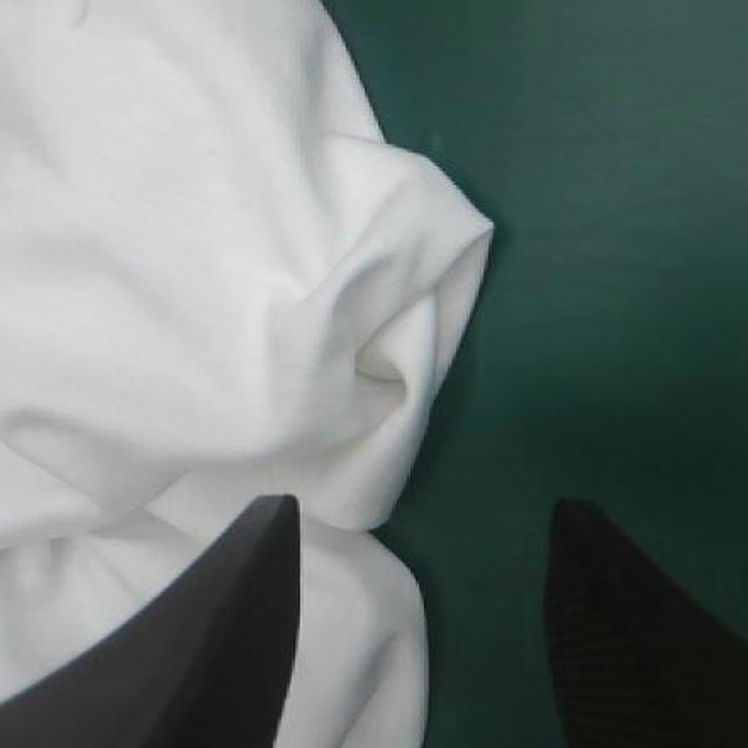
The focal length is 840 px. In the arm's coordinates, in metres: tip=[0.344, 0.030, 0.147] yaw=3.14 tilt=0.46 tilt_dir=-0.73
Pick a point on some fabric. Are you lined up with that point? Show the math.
Fabric: at (172, 295)
Going straight down, the gripper lands at: (530, 462)
Gap right in the image ≈ -0.070 m
Gap up in the image ≈ 0.037 m
Image right, in the arm's axes = (cos(yaw), sin(yaw)) = (cos(3.14), sin(3.14)) = (-1.000, 0.002)
Image up, in the arm's axes = (-sin(yaw), cos(yaw)) = (-0.002, -1.000)
Move = gap right × image right + gap up × image up = -0.070 × (-1.000, 0.002) + 0.037 × (-0.002, -1.000) = (0.070, -0.037) m
Target = tip + move = (0.344, 0.030) + (0.070, -0.037) = (0.414, -0.007) m
Length of the move = √(0.070² + (-0.037)²) = 0.079 m
Lined up (within 0.02 m)? 0.079 ≥ 0.02, so no
